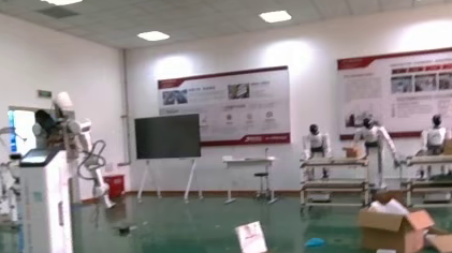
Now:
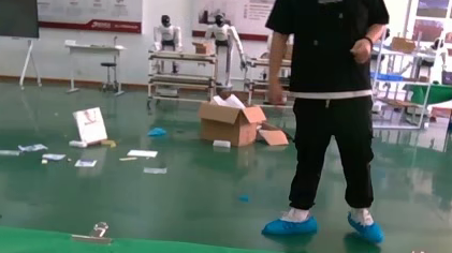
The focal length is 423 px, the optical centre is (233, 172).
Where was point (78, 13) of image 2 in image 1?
[233, 131]
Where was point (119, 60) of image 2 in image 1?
[271, 169]
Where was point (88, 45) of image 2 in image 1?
[243, 159]
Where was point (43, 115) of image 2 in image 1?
[206, 227]
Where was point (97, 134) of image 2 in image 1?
[257, 248]
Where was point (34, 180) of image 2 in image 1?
out of view
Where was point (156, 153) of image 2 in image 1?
out of view
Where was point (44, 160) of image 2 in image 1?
out of view
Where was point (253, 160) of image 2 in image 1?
out of view
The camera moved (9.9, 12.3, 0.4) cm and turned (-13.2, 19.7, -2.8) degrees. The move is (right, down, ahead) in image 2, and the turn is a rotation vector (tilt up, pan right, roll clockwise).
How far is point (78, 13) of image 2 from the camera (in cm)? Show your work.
In image 1: (233, 131)
Lens distortion: small
With the camera's turn undone = (233, 131) rotated by (13.2, -19.7, 2.8) degrees = (82, 18)
Disparity in y = 18 − 13 = 5 px, too small to triangulate
Estimated depth ≈ 742.1 cm
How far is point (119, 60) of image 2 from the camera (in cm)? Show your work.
In image 1: (271, 169)
Lens distortion: small
With the camera's turn undone = (271, 169) rotated by (13.2, -19.7, 2.8) degrees = (124, 65)
Disparity in x = 124 − 119 = 5 px, too small to triangulate
Estimated depth ≈ 764.5 cm
